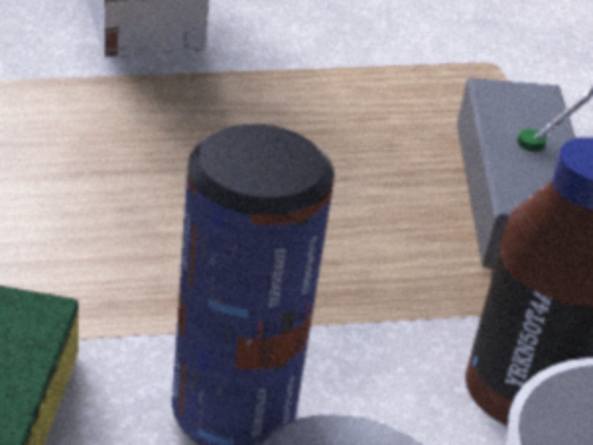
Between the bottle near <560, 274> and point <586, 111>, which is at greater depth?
point <586, 111>

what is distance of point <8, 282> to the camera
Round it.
around 22 inches

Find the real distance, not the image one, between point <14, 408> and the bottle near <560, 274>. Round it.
around 8 inches

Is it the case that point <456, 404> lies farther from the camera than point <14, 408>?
yes

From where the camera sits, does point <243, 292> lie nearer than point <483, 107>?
yes

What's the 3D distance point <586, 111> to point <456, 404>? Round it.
around 11 inches

